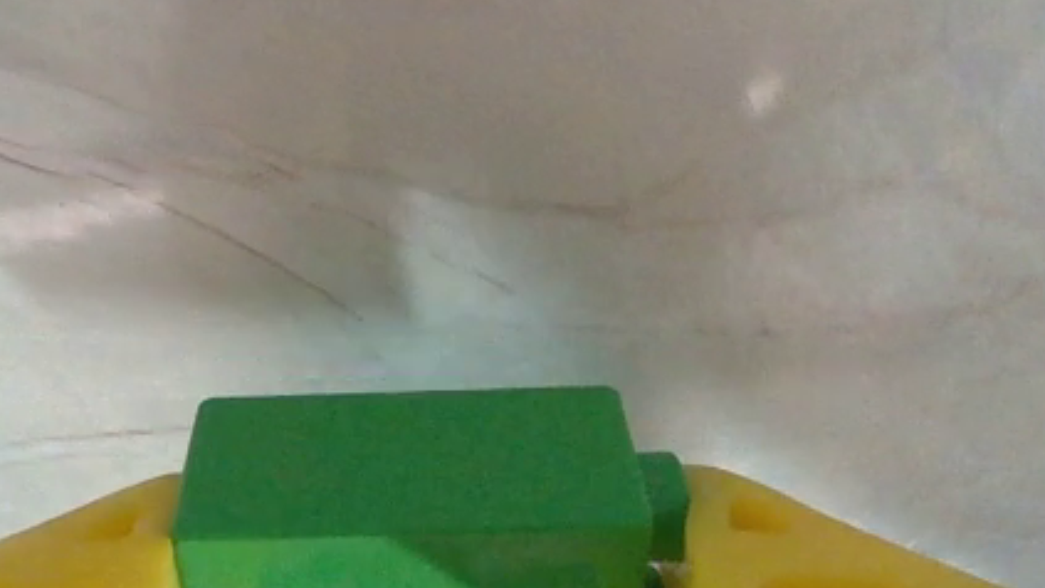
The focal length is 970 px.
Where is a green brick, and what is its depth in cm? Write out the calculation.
Position in the image: (411, 569)
Opposite edges: (182, 575), (646, 560)
Span in the image = √((646 - 182)² + (575 - 560)²) = 464 px
Physical span ≈ 3.7 cm
Distance from the camera = focal length · physical span / span in the image = 970 · 3.7 / 464 = 7.7 cm
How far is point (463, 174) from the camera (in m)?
0.096
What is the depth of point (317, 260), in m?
0.101
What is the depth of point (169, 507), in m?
0.084
